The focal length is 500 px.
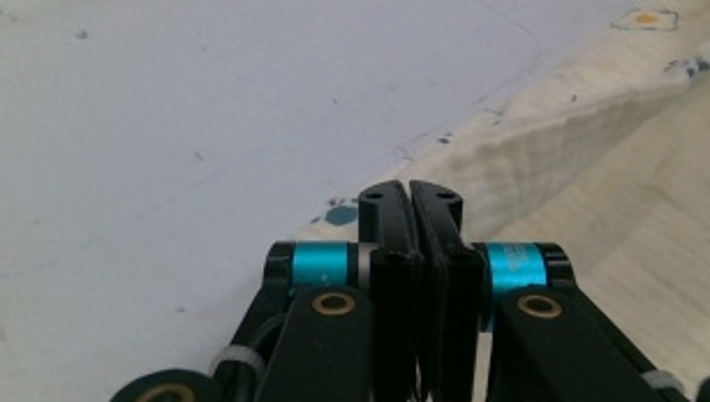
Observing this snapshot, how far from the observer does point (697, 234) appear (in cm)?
19.8

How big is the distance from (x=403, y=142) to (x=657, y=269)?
10.9cm

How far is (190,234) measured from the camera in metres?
0.175

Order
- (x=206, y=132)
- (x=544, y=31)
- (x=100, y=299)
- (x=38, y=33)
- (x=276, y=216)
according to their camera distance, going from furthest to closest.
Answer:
(x=544, y=31) > (x=38, y=33) > (x=206, y=132) > (x=276, y=216) > (x=100, y=299)

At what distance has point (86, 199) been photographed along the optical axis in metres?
0.180

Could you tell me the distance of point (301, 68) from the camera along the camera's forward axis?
241 mm

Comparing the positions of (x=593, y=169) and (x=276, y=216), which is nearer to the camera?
(x=276, y=216)

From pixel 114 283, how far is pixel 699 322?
0.198 metres

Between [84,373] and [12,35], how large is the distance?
17.9 centimetres

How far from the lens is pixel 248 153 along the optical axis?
7.97 inches

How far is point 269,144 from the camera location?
8.14 inches

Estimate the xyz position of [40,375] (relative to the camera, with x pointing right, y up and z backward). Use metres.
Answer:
(-0.088, -0.049, -0.140)

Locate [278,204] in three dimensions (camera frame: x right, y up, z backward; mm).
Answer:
(-28, -1, -187)

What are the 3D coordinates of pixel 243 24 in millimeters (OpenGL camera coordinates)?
(-57, 92, -259)

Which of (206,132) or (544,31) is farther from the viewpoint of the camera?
(544,31)

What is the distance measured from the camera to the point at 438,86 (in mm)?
243

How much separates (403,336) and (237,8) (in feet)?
0.776

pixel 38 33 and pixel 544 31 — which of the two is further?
pixel 544 31

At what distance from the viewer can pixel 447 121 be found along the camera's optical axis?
227mm

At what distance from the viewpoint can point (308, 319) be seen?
0.069 m

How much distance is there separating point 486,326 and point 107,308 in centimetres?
12.2

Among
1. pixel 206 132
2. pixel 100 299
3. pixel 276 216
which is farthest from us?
pixel 206 132

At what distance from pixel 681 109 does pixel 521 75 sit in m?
0.081
